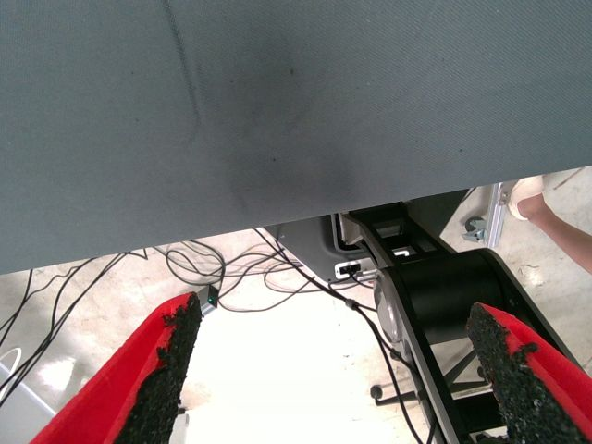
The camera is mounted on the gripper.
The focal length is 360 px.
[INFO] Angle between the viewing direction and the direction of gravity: 35°
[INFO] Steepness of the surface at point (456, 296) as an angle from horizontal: 47°
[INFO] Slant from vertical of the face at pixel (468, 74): 90°
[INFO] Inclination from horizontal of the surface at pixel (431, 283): 69°
